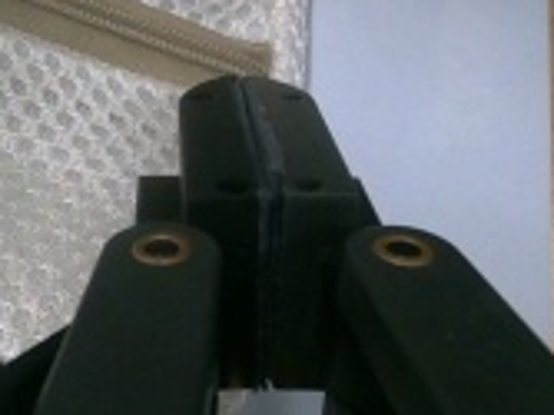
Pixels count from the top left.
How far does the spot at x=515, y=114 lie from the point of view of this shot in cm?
13.1 centimeters
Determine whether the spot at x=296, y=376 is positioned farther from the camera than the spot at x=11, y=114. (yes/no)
no
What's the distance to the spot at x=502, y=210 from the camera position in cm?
12.2 centimeters
